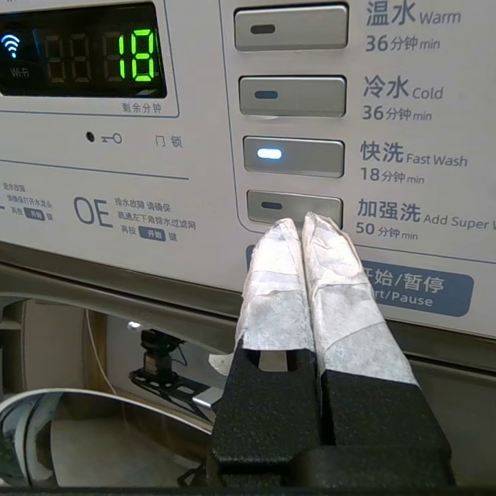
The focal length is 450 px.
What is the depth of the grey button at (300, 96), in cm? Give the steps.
Actual span ≈ 3.0 cm
Edges: (240, 96), (345, 96)
Span in the image = 345 − 240 = 105 px
Distance from the camera = focal length × actual span ÷ span in the image = 450 × 3.0 ÷ 105 = 12.9 cm
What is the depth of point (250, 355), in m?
0.086
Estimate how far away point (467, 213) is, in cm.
11.5
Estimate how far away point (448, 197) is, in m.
0.115
